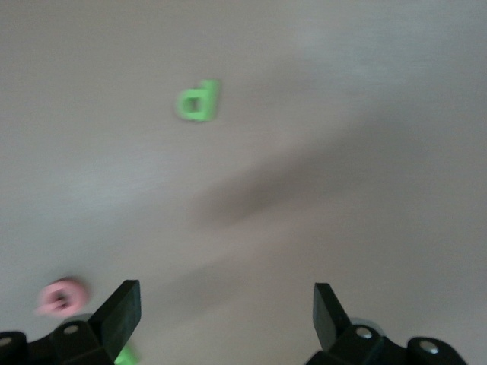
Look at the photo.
In pixel coordinates, is x of the green letter at x=198, y=101 minus x of the pink letter at x=61, y=296 negative or positive? -> Positive
For the green letter at x=198, y=101 to have a larger x coordinate than the pink letter at x=61, y=296, which way must the x-axis increase across the image: right or left? -> Right
